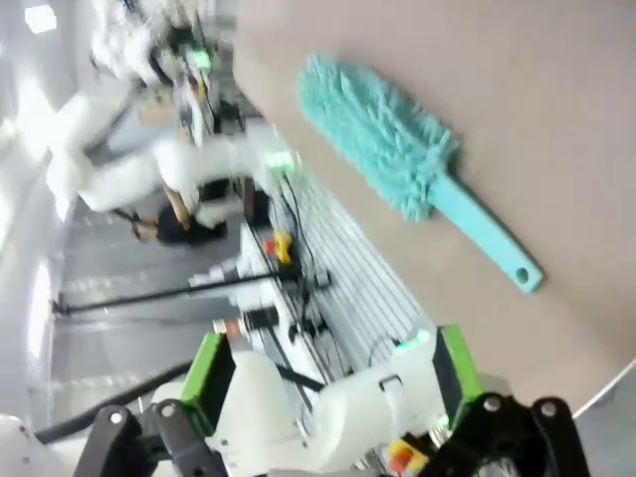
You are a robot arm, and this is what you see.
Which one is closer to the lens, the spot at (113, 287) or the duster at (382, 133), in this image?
The duster at (382, 133) is the nearer one.

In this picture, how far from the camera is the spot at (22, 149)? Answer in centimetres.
Maybe 281 centimetres.

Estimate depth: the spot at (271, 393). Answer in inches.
The spot at (271, 393) sits about 17 inches away.

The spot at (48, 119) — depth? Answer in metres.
3.61 metres from the camera.

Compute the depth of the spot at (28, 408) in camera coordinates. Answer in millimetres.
Close to 2033 millimetres.

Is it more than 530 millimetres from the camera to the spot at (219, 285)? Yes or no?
Yes.

